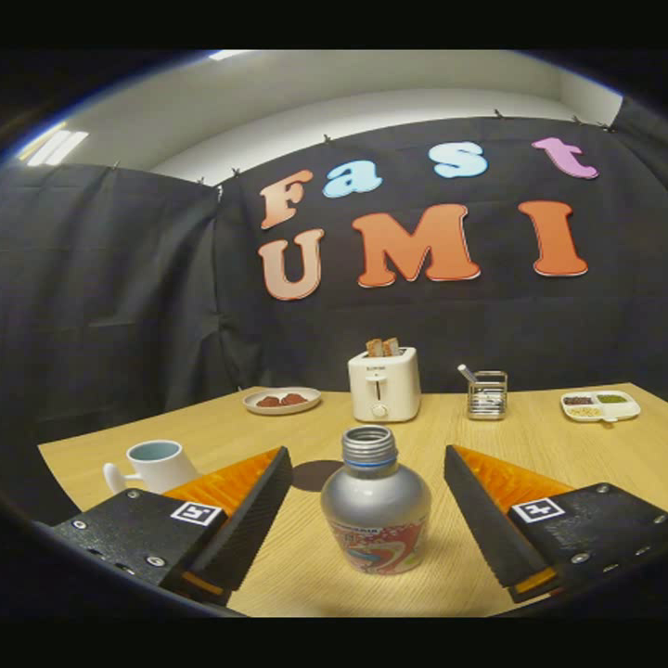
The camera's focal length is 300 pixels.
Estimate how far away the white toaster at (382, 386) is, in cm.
60.0
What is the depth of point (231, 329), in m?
1.11
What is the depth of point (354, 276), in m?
0.95
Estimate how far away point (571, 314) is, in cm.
72.1
